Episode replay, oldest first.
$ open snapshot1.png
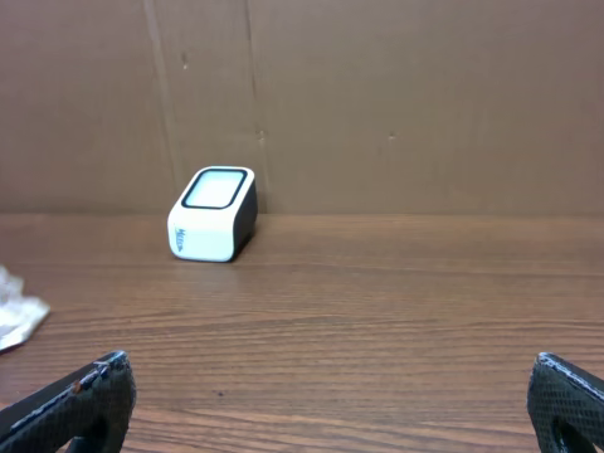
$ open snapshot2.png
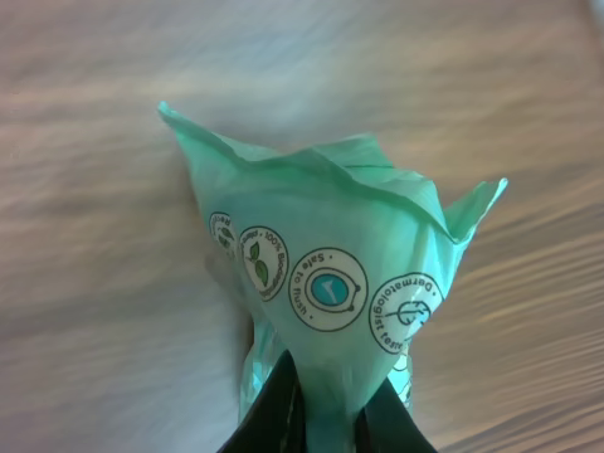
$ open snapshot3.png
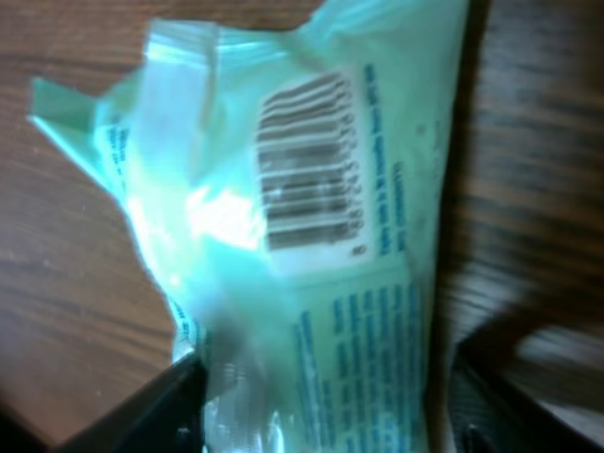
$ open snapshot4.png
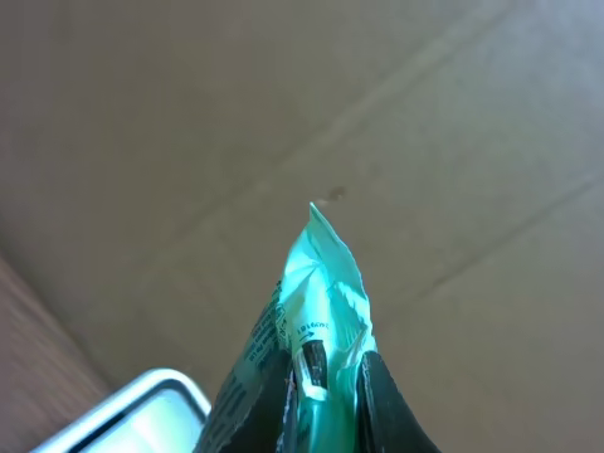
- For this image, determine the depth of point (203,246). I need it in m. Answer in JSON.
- {"result_m": 0.319}
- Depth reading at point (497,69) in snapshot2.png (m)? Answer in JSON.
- {"result_m": 0.157}
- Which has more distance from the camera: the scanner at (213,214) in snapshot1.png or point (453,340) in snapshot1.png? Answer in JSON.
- {"result": "scanner at (213,214) in snapshot1.png"}
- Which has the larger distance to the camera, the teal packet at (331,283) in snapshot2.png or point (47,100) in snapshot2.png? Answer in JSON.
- {"result": "point (47,100) in snapshot2.png"}
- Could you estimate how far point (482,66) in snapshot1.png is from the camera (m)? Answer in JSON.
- {"result_m": 0.516}
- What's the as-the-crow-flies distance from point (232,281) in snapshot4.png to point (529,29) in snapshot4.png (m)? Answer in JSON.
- {"result_m": 0.279}
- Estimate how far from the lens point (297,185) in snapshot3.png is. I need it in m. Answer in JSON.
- {"result_m": 0.066}
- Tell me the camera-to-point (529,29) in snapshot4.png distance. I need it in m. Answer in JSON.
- {"result_m": 0.268}
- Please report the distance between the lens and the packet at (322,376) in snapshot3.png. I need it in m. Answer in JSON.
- {"result_m": 0.079}
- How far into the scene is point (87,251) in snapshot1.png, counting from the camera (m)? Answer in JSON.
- {"result_m": 0.577}
